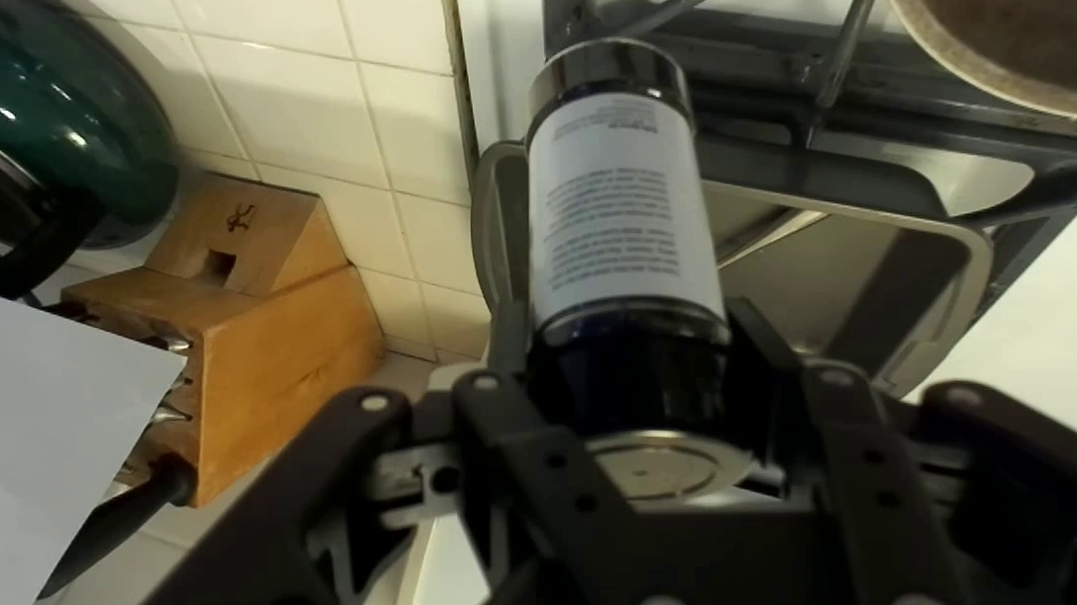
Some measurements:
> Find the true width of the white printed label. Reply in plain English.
Just about 3.9 cm.
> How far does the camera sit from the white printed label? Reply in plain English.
That's 14.8 cm.
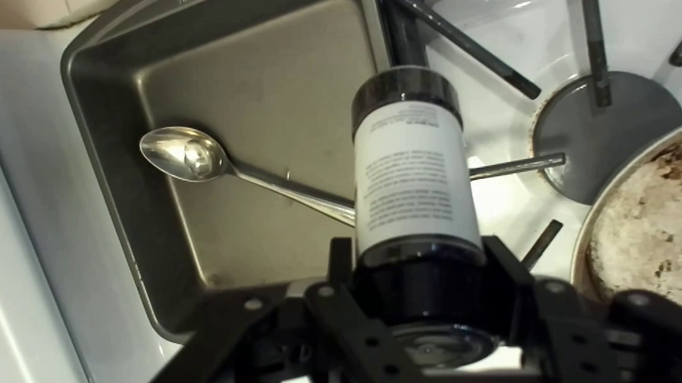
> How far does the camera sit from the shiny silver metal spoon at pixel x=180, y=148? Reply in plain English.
That's 33.3 cm.
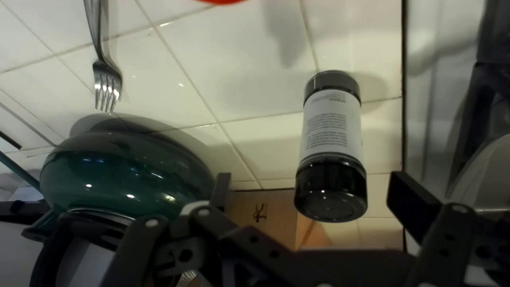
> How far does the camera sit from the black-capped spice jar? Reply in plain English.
That's 17.1 cm.
